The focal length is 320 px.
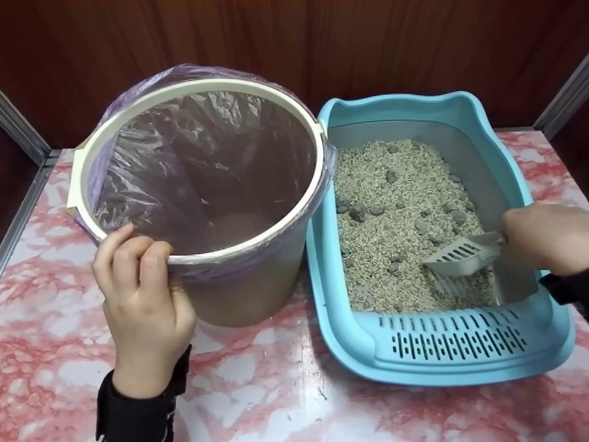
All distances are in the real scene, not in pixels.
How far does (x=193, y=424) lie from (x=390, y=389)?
0.281 metres

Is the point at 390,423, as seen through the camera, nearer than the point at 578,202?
Yes

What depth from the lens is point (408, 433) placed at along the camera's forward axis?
43.8cm

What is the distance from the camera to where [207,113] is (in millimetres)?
421

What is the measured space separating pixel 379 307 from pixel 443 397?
0.476 ft

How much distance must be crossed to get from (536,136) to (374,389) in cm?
66.2

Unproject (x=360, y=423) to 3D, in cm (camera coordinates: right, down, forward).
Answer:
(8.9, 27.4, 44.2)

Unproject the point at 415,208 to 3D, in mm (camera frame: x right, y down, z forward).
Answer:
(216, -22, 591)

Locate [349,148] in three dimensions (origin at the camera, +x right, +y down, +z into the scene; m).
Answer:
(0.114, -0.151, 0.681)

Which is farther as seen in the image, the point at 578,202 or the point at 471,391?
the point at 578,202

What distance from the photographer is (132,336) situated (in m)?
0.263

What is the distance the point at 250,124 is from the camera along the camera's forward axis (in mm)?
412

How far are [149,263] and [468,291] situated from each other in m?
0.501

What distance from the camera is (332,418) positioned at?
44.4cm

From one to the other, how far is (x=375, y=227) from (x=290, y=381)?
11.33 inches

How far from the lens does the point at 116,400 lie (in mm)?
269

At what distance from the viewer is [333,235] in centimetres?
44.6

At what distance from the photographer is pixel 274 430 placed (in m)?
0.436

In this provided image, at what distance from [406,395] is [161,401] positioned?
34.1 centimetres

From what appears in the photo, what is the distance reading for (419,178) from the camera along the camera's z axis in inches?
25.39
